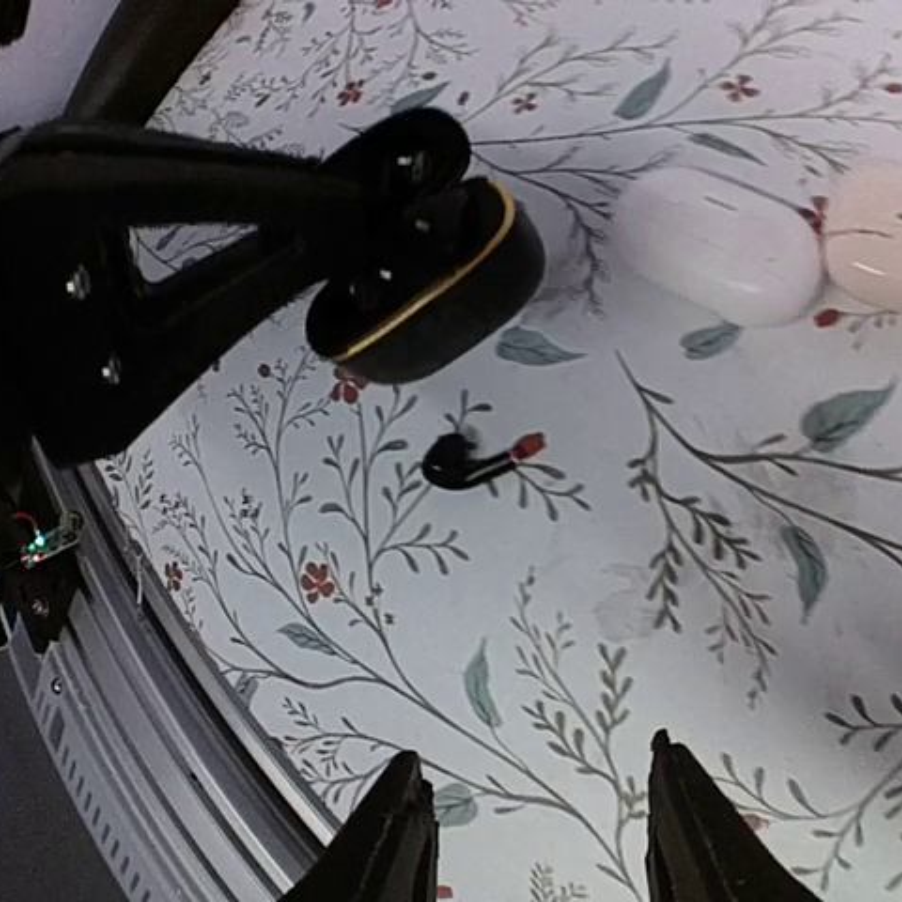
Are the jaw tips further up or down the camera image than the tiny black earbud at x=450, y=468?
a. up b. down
b. down
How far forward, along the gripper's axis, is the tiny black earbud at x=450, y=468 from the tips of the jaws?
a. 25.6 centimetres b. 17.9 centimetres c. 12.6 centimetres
c. 12.6 centimetres
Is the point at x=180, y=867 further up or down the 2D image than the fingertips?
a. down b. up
a. down
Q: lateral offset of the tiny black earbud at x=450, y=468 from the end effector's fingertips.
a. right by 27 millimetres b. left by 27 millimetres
b. left by 27 millimetres
